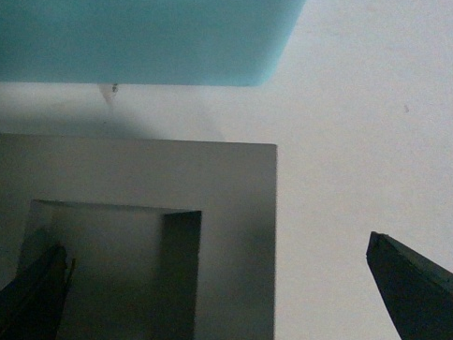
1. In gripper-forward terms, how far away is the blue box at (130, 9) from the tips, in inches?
2.9 in
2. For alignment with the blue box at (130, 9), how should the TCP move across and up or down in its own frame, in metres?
0.023 m to the left, 0.050 m up
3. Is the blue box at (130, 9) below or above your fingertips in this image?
above
